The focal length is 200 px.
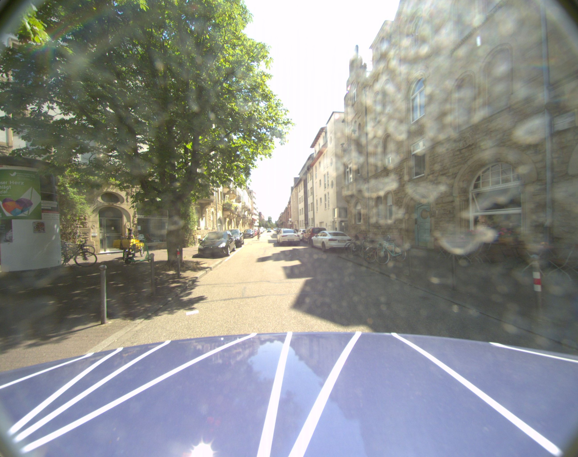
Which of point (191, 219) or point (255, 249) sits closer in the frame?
point (255, 249)

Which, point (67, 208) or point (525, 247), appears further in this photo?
point (67, 208)

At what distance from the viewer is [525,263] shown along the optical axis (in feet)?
21.5

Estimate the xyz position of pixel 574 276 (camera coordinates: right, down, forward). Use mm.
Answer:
(7716, 1241, 5512)

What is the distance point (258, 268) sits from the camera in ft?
28.7

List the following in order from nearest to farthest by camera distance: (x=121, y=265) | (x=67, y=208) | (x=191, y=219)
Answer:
(x=121, y=265), (x=67, y=208), (x=191, y=219)

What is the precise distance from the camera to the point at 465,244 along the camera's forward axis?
27.4 feet

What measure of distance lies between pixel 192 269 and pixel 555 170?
40.1 feet

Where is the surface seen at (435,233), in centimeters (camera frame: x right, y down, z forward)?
(722, 12, 1008)

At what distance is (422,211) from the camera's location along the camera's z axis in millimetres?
11498

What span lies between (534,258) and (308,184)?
35.7 meters

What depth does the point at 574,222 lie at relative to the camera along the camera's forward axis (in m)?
5.49

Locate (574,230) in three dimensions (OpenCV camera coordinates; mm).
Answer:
(7722, -11, 5508)

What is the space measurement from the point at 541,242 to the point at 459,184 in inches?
136

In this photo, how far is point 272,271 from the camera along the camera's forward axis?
26.3 ft

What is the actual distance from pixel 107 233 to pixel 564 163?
21.1 metres

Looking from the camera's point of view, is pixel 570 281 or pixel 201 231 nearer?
pixel 570 281

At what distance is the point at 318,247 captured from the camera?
47.4ft

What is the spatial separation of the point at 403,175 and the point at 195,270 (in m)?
12.4

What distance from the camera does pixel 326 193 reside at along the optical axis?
28241 millimetres

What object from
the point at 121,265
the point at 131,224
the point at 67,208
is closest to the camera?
the point at 121,265

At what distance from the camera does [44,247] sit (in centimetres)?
724

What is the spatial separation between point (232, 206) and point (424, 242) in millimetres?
27353
